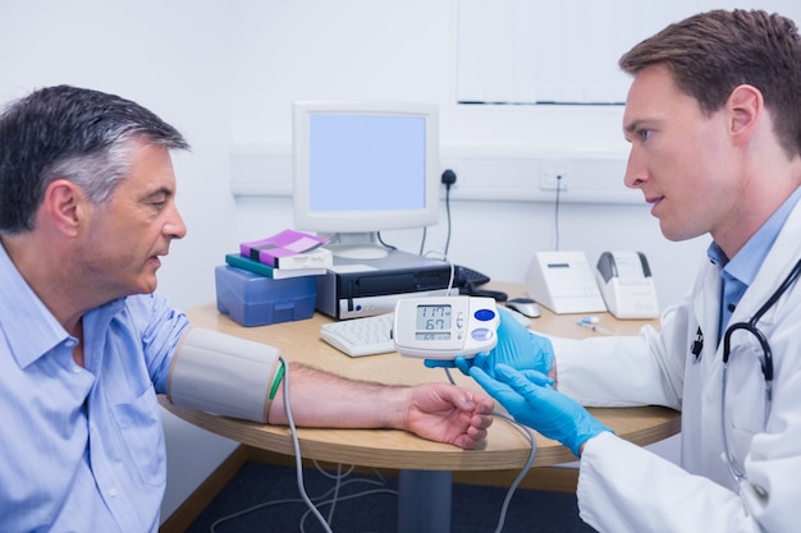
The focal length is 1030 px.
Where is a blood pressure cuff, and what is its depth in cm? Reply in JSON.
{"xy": [224, 375], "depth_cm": 163.7}
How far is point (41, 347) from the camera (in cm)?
143.5
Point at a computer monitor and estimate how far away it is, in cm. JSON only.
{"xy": [364, 171], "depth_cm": 227.0}
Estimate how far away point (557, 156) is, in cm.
257.8
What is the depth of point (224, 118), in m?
2.73
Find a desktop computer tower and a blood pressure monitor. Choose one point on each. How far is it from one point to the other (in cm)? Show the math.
Desktop computer tower: at (379, 284), depth ≈ 210.0 cm
Blood pressure monitor: at (444, 326), depth ≈ 163.3 cm
Difference across the image ≈ 12.7 cm
Depth difference = 210.0 − 163.3 = 46.7 cm
Straight-line distance = √(difference across the image² + depth difference²) = √(12.7² + 46.7²) = 48.4 cm
